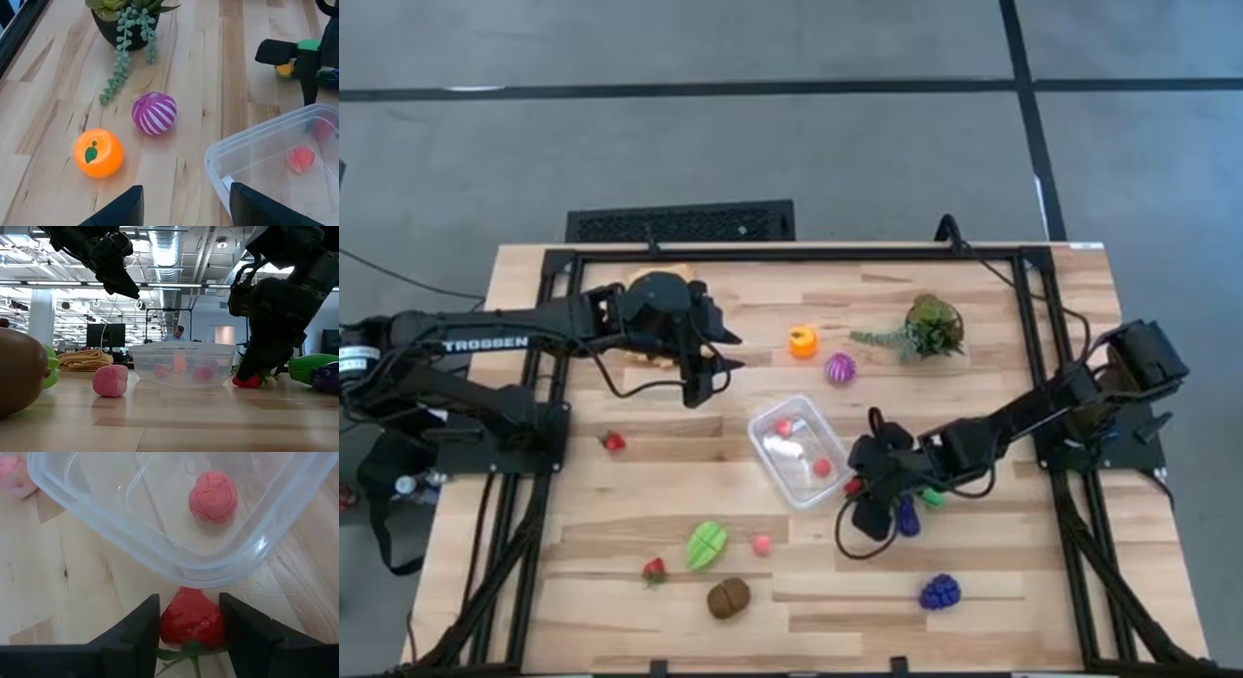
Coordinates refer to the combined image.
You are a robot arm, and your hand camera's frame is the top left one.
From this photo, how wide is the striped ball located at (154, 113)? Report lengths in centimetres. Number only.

5.3

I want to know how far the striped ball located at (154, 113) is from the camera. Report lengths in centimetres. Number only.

30.4

